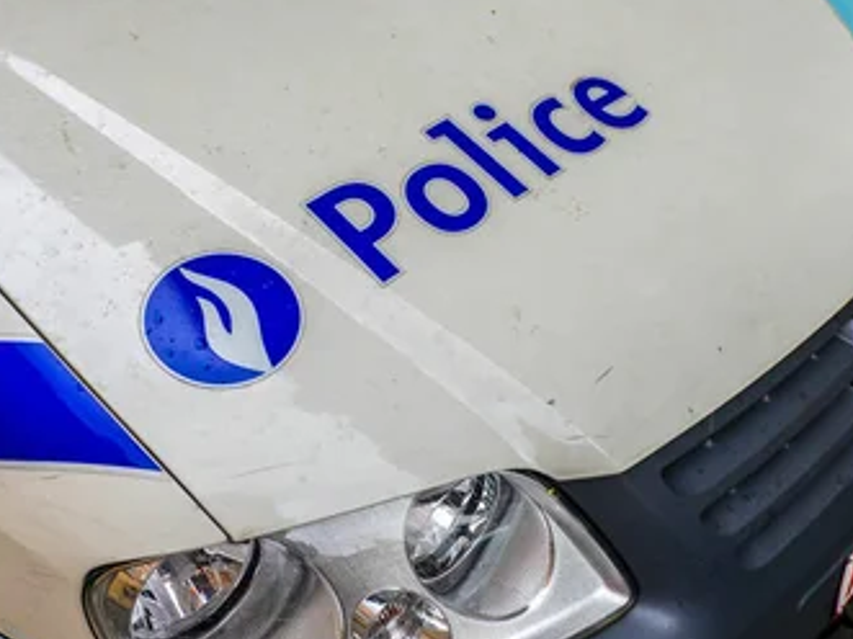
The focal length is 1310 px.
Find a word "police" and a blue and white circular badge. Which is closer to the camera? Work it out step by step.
Word "police": at (496, 163), depth ≈ 152.9 cm
Blue and white circular badge: at (222, 320), depth ≈ 134.4 cm
Compare the depths: 134.4 < 152.9
Closer: blue and white circular badge
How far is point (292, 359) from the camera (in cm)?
133.6
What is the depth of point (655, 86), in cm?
167.1
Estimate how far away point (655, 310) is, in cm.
145.0
